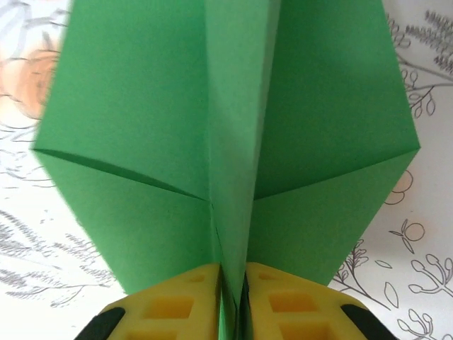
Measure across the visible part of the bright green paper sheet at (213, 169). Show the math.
True size ≈ 12.3 cm
Edge pixels: (47, 169), (404, 169)
Size in the image = 404 − 47 = 357 px
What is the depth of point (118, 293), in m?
0.108
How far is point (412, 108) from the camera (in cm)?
9.0
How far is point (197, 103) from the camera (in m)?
0.089
